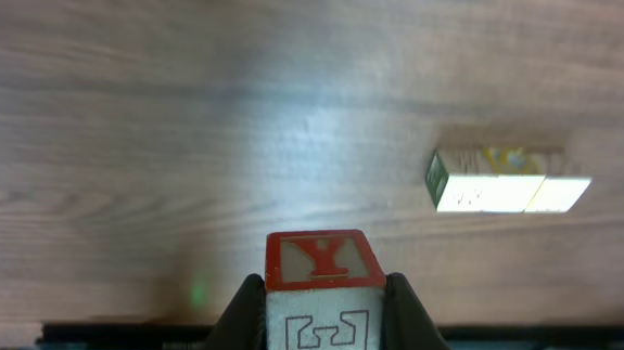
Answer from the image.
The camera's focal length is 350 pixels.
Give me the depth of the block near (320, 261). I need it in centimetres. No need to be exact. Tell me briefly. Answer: It's about 10 cm away.
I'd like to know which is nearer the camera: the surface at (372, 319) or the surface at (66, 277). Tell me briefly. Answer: The surface at (372, 319) is closest.
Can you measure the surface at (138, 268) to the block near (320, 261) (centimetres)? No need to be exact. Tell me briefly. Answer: It's about 27 cm.
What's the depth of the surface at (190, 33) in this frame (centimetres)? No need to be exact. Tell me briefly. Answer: 17 cm from the camera.
